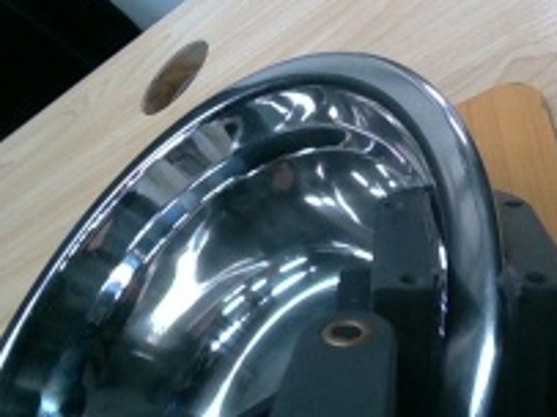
When the orange wooden board seen at x=522, y=165 and the shiny round steel bowl seen at x=229, y=289 are compared by camera distance, the farther is the shiny round steel bowl.
The real-world distance between point x=242, y=341 and the orange wooden board seen at x=522, y=165 is approximately 9.3 cm.
In this image, the depth of point x=522, y=48 is roughly 15.8 cm.
